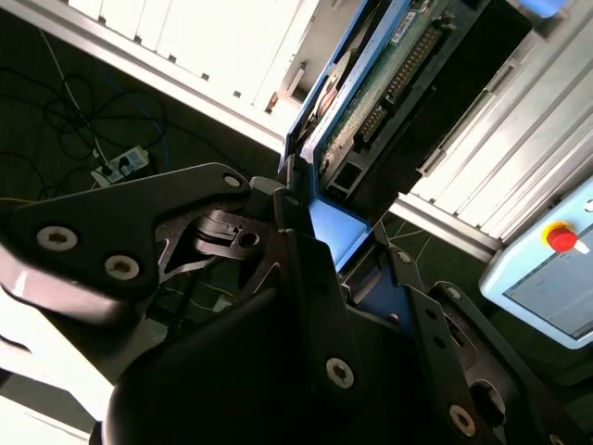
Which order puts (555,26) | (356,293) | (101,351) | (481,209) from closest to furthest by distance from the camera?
(101,351), (356,293), (555,26), (481,209)

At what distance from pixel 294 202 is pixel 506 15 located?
7.9cm

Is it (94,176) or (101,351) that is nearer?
(101,351)

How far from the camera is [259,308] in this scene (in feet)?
0.26

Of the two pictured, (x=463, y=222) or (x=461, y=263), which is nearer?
(x=463, y=222)

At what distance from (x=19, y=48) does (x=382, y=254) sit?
153.0 centimetres

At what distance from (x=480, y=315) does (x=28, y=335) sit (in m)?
0.12

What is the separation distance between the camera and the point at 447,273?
1.61 meters

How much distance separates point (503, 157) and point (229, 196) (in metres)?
0.44

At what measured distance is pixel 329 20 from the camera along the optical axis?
37.0 cm

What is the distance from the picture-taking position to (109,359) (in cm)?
6.3

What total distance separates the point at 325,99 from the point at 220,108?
26.7 centimetres

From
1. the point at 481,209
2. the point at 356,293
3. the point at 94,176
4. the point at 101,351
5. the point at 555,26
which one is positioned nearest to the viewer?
the point at 101,351

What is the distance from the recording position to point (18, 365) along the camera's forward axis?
79mm

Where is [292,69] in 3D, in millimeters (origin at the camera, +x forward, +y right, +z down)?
(397, -3, -164)

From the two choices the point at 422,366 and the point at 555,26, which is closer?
the point at 422,366

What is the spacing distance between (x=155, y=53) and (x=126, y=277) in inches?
16.04

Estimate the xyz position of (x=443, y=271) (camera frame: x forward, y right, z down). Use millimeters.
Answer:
(1601, 649, 221)

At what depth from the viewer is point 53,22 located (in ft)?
1.27

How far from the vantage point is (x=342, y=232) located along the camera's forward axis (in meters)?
0.14

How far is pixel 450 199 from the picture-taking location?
47.7cm

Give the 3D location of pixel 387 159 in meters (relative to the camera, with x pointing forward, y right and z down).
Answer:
(0.125, 0.031, -0.021)

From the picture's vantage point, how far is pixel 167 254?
95 mm
